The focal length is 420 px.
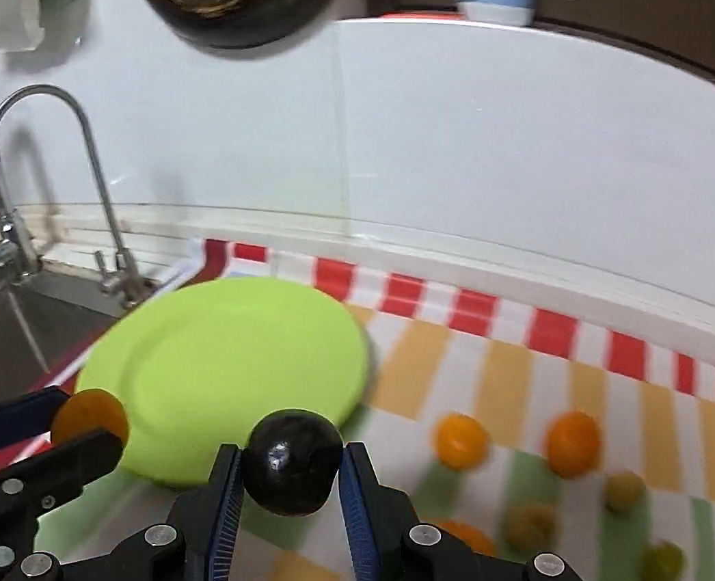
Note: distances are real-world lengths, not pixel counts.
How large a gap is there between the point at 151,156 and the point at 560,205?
430mm

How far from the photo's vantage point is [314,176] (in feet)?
1.264

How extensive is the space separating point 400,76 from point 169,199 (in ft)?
1.000

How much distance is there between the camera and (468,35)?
10.73 inches

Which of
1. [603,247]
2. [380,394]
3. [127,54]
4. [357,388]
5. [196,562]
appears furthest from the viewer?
[127,54]

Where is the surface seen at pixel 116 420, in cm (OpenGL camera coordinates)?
(-9.2, -4.9, -13.7)

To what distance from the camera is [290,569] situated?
0.178 metres

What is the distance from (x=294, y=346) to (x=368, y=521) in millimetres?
249

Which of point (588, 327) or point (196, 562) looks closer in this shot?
point (196, 562)

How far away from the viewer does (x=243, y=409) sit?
0.268m

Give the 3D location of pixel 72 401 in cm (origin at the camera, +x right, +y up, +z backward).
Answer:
(-11.0, -4.1, -13.3)

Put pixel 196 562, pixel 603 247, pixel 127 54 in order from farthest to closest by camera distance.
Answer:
pixel 127 54 → pixel 603 247 → pixel 196 562

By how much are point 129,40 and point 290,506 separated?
1.574ft

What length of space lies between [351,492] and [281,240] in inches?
13.56

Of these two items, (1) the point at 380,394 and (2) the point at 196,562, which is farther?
(1) the point at 380,394

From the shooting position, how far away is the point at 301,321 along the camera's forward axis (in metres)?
0.341

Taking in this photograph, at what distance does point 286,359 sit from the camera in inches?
12.22

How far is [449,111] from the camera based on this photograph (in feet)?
1.022

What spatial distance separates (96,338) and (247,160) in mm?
229

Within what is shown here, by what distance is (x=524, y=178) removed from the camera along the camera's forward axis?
0.317 metres

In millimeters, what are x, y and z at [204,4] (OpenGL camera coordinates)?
(-115, 248, -279)

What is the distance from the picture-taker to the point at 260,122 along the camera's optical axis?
1.222 ft

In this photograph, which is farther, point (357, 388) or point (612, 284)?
point (612, 284)
